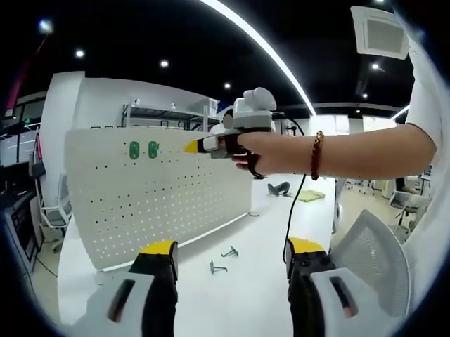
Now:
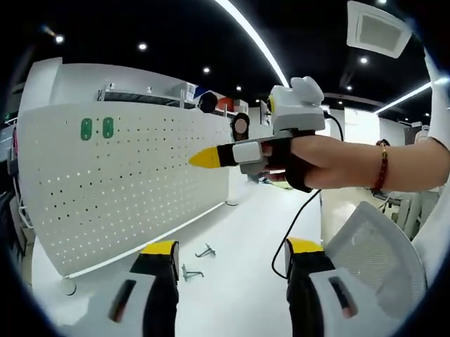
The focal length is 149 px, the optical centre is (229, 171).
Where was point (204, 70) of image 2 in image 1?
[225, 86]
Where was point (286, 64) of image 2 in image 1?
[303, 77]
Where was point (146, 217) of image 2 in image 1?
[174, 226]
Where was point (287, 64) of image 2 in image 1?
[303, 76]
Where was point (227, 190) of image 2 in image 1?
[250, 202]
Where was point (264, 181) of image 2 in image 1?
[284, 194]
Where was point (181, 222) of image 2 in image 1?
[204, 230]
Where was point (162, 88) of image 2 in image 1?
[186, 104]
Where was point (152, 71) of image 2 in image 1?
[174, 88]
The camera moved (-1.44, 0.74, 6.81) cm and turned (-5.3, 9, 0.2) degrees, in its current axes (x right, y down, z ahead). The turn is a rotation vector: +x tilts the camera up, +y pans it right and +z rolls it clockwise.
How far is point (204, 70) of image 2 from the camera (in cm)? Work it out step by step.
Same point in image 1: (225, 86)
Lens distortion: too large to triangulate
Estimated depth ~ 320.0 cm
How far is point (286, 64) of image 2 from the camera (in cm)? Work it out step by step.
Same point in image 1: (303, 77)
Lens distortion: too large to triangulate
Estimated depth ~ 283.4 cm
